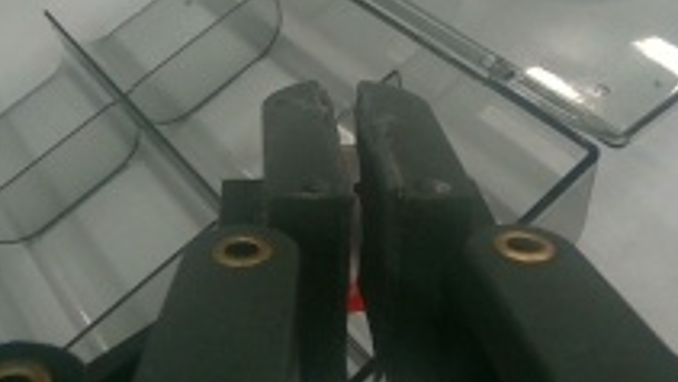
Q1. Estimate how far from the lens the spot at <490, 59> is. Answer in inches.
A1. 6.3 in.

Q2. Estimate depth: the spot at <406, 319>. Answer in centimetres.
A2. 8.2 cm.

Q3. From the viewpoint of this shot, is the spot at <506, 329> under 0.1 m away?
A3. Yes.

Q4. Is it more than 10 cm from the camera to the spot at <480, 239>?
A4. No.

